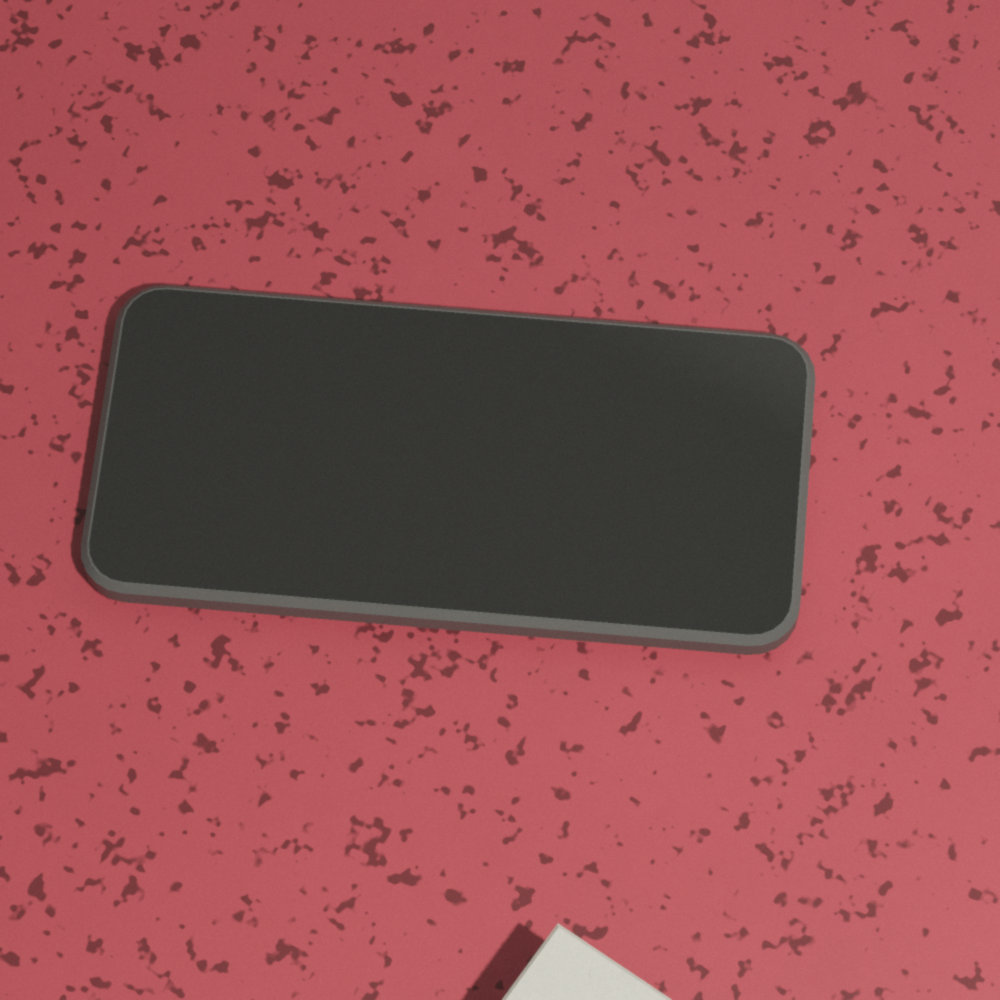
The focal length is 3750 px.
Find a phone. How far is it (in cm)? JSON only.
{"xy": [453, 469], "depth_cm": 80.7}
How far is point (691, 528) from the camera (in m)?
0.801
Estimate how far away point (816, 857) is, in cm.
77.8
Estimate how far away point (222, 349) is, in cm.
82.0
